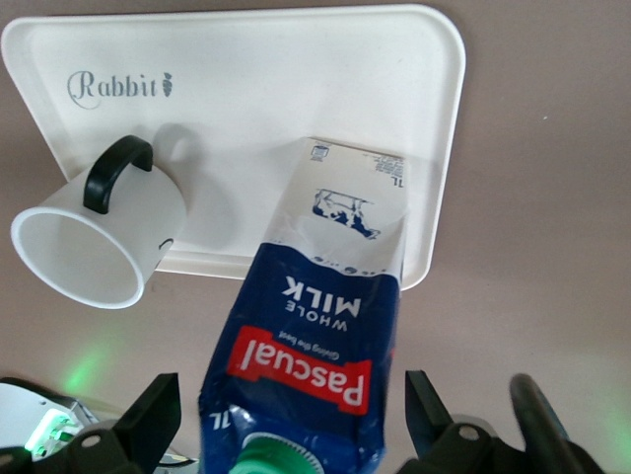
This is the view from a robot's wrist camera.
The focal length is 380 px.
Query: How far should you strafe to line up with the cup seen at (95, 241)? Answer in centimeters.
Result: Left 16.2 centimeters.
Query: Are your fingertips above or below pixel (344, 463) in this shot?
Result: Above.
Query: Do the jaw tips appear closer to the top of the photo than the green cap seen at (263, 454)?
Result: Yep.
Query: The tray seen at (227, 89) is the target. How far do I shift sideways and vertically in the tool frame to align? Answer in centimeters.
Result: Left 5.0 centimeters, up 15.0 centimeters.
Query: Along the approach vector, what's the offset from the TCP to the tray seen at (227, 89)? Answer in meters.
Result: Around 0.116 meters.
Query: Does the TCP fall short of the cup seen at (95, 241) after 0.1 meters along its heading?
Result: Yep.
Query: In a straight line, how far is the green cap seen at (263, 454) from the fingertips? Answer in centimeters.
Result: Around 3.7 centimeters.
